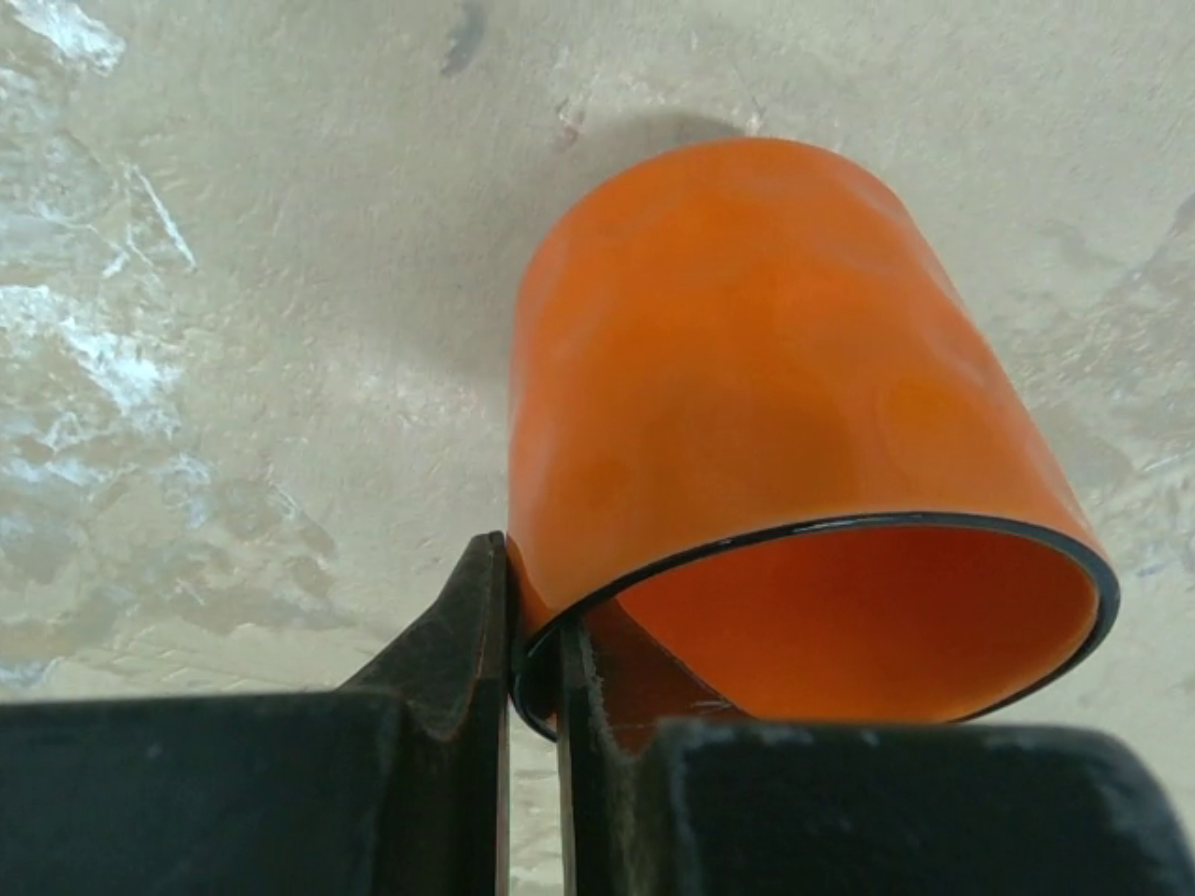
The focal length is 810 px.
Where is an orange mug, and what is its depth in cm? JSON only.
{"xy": [788, 484], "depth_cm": 10.0}
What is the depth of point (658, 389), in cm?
11.5
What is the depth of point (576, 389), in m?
0.125
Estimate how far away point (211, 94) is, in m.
0.164
